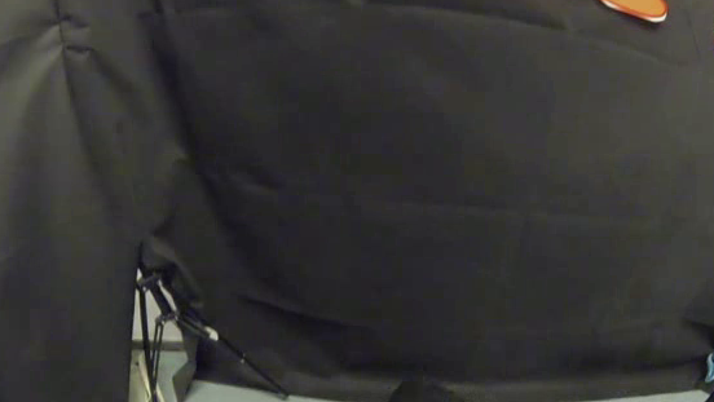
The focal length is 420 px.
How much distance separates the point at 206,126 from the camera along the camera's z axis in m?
0.68

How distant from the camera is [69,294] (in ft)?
2.01

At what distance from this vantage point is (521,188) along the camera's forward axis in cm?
66.6

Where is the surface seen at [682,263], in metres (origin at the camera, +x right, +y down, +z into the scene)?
(0.673, 0.121, 0.655)

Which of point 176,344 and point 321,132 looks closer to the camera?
point 321,132

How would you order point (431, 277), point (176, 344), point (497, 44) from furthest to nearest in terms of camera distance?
point (176, 344) → point (431, 277) → point (497, 44)

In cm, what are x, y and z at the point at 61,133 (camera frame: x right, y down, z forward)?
(-51.2, -15.2, 58.0)

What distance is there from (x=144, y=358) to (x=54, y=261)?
39.7cm

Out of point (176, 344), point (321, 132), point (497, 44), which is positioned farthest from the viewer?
point (176, 344)

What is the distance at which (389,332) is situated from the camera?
88.1 cm

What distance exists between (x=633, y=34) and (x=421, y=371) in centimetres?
95.5

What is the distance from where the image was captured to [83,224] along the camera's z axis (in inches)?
25.07

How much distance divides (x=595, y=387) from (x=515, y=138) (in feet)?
2.88

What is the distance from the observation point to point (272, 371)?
0.97m

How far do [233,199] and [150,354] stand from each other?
18.76 inches

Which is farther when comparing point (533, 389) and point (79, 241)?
point (533, 389)

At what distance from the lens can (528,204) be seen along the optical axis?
67.8 centimetres

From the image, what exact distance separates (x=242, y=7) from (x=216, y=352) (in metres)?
0.89

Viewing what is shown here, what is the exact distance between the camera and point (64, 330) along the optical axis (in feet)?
1.96

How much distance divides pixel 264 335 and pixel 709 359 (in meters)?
1.26

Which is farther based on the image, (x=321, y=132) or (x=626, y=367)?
(x=626, y=367)

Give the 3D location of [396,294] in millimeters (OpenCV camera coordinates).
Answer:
(80, 216, 823)

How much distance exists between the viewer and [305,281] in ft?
2.72
